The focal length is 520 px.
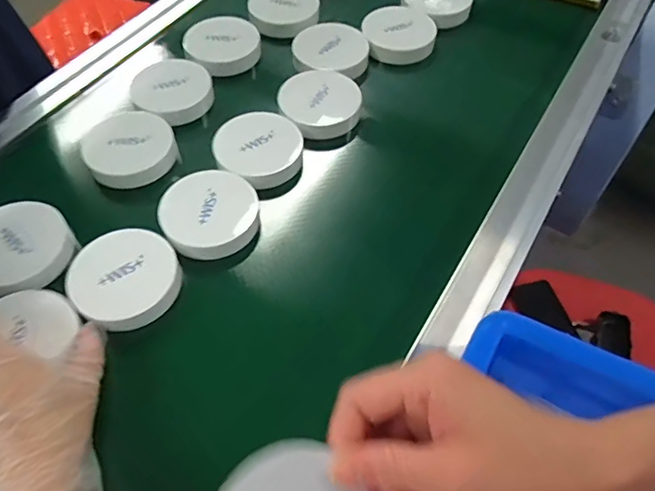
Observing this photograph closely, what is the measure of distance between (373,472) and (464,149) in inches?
12.64

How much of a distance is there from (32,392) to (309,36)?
0.41m

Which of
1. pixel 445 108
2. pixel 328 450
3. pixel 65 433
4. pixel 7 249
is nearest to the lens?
pixel 328 450

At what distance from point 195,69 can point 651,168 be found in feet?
3.97

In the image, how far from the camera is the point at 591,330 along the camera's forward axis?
3.012ft

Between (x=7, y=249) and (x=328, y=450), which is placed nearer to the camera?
(x=328, y=450)

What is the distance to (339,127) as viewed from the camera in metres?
0.48

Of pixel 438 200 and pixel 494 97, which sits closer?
pixel 438 200

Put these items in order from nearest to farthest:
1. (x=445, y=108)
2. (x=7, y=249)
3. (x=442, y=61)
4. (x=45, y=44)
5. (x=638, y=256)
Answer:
(x=7, y=249) → (x=445, y=108) → (x=442, y=61) → (x=45, y=44) → (x=638, y=256)

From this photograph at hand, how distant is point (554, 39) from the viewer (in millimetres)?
523

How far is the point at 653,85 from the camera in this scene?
1.964ft

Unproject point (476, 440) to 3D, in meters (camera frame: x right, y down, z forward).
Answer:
(0.059, 0.078, 0.207)

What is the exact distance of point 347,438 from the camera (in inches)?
8.85

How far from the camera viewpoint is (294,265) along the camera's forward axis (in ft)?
1.35

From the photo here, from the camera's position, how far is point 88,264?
37.4 cm

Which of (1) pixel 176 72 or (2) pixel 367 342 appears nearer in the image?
(2) pixel 367 342

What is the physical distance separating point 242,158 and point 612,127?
46.9cm

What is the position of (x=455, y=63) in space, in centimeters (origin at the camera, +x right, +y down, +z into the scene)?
(13.2, -18.7, 53.4)

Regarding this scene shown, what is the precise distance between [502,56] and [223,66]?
0.932 feet

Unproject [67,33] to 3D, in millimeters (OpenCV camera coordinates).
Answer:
(-573, -466, 1122)

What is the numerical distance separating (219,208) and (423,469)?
0.872ft

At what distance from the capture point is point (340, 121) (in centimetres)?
48.5

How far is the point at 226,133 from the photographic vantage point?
0.45 m
